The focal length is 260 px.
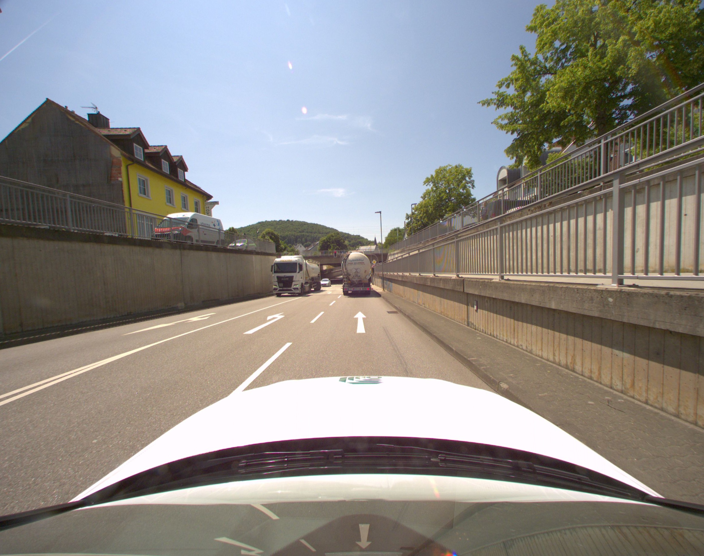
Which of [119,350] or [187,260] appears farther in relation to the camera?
[187,260]

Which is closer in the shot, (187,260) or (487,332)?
(487,332)

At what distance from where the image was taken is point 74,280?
9.03 meters

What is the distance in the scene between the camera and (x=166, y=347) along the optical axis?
240 inches

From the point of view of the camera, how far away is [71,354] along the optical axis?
18.7 feet

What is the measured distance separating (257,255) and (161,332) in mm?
18554

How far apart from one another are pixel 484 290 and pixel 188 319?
10.8m

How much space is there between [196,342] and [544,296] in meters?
7.45

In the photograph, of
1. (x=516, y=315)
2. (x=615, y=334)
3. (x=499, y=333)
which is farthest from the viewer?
(x=499, y=333)

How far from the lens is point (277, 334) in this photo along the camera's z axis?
7350 mm

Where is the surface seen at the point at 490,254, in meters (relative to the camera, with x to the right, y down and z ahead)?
(2.96, -0.49, 5.84)

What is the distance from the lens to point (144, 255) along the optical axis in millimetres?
12029

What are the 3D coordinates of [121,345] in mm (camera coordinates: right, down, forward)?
(-5711, 1663, 6398)

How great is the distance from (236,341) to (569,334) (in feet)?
21.8

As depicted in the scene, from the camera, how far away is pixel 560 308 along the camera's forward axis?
362 centimetres

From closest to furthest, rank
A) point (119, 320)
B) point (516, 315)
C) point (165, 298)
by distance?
point (516, 315) < point (119, 320) < point (165, 298)

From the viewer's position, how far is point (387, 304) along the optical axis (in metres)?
15.0

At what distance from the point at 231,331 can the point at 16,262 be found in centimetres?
629

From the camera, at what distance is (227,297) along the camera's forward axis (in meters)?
19.5

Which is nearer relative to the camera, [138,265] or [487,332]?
[487,332]

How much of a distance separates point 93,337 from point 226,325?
11.0ft

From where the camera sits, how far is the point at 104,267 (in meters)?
10.1

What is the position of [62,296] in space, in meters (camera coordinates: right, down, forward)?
(-9.64, 0.63, 8.61)
